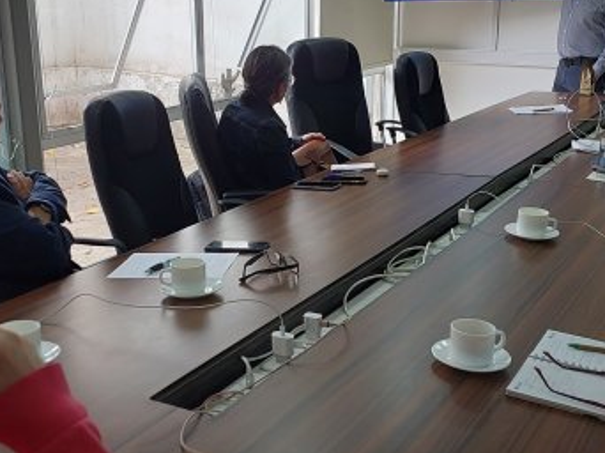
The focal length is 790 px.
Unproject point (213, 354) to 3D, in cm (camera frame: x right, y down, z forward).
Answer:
(-18, 26, 159)

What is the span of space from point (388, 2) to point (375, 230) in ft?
17.4

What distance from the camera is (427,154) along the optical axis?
3.51 meters

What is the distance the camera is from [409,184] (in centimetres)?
297

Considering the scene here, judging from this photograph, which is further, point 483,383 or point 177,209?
point 177,209

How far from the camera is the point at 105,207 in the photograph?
2625mm

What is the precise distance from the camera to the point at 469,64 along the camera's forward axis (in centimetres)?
703

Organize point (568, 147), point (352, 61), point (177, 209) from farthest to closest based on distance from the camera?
1. point (352, 61)
2. point (568, 147)
3. point (177, 209)

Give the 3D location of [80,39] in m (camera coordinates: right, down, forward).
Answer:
(-1.31, -1.10, 4.65)

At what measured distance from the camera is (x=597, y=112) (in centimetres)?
441

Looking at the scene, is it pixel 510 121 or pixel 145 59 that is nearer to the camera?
pixel 510 121

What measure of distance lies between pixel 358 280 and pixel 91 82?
3.26 m

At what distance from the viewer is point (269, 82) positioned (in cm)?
329

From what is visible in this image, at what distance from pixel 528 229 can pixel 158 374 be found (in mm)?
1239

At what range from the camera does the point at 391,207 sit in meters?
2.65

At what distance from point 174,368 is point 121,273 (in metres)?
0.58

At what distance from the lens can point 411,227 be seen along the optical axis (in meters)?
2.42

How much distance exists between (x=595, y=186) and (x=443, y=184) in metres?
0.55

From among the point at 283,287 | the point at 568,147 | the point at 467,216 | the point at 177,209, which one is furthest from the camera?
the point at 568,147

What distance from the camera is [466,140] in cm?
379

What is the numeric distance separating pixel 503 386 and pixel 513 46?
581cm

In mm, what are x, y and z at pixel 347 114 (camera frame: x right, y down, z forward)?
(257, -642, 4516)

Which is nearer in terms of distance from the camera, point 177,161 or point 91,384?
point 91,384
